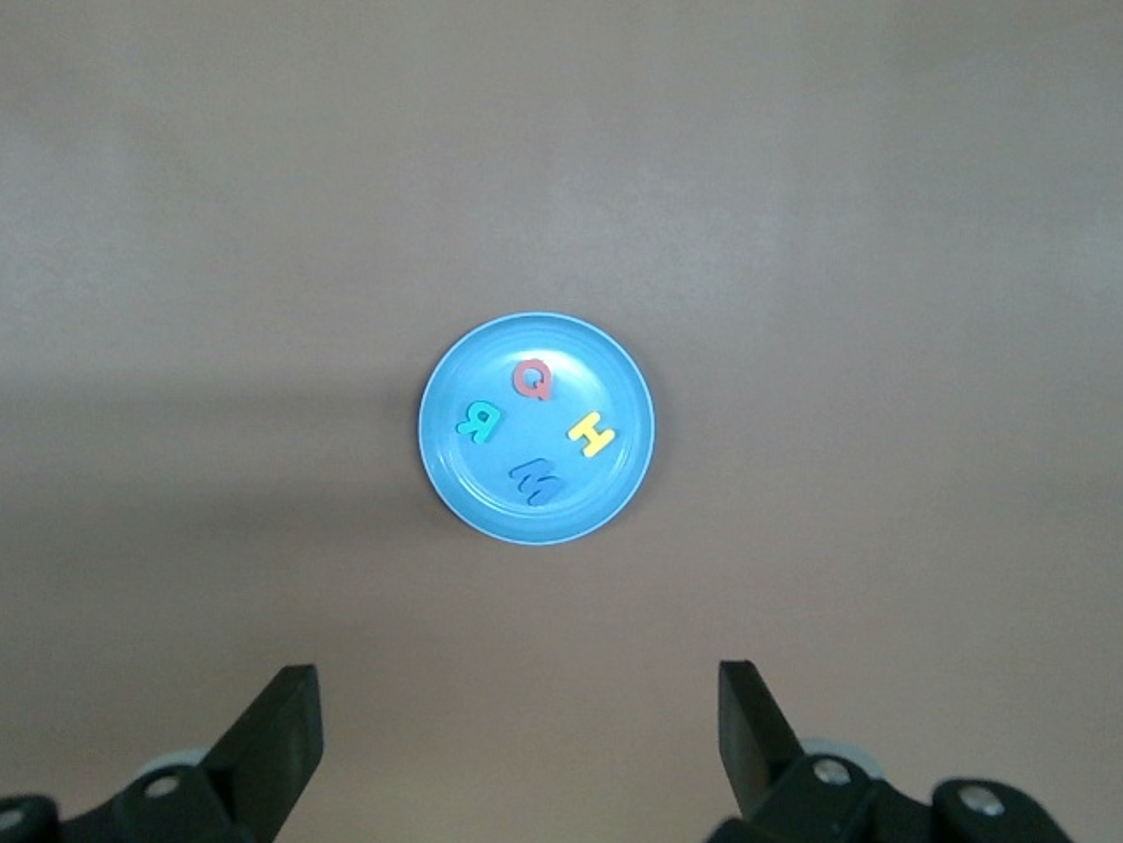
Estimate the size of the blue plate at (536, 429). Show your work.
Actual size: about 19.6 cm
Opposite edges: (420, 428), (653, 428)
Size in the image = 653 - 420 = 233 px
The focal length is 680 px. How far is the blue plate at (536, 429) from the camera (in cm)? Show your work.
Distance = focal length * actual size / size in the image = 680 * 19.6 / 233 = 57.2 cm
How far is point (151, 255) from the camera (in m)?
0.551
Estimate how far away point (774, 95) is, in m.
0.559
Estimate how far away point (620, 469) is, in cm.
59.1
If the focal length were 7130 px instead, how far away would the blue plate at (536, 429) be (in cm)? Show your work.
Distance = focal length * actual size / size in the image = 7130 * 19.6 / 233 = 599.8 cm
